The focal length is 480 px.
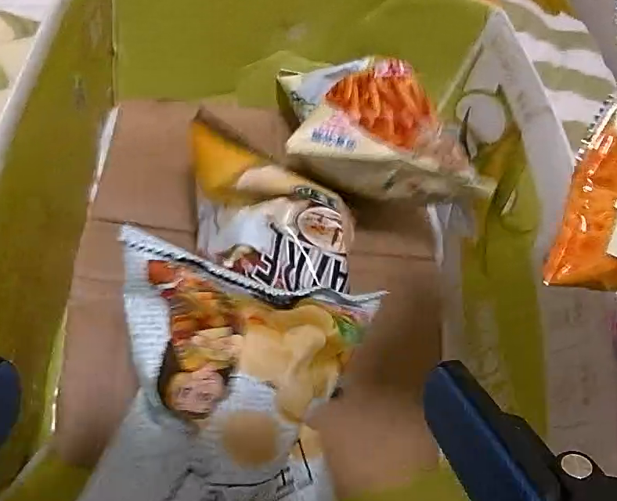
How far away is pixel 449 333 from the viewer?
10.72 inches

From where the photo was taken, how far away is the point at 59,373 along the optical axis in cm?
19.9

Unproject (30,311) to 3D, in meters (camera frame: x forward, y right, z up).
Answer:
(0.161, -0.105, -0.025)

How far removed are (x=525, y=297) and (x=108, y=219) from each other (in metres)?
0.219

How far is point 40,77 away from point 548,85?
0.833 meters

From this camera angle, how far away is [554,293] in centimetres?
20.6

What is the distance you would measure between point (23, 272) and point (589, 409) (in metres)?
0.232

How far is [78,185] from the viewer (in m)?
0.213

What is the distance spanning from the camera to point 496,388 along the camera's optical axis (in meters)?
0.230

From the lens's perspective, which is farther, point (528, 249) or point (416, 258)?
point (416, 258)

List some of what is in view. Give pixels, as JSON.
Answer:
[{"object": "grey cracker bag", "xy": [224, 412]}]

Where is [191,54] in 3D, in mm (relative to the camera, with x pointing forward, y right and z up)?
(258, -65, 114)

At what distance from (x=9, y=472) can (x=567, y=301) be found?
0.806 feet

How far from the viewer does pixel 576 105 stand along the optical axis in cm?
74.7

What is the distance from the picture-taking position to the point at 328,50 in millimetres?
277

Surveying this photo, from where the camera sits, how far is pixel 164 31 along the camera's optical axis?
24.0 cm

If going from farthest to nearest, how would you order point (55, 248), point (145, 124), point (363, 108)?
1. point (145, 124)
2. point (363, 108)
3. point (55, 248)

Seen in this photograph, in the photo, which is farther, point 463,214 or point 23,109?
point 463,214
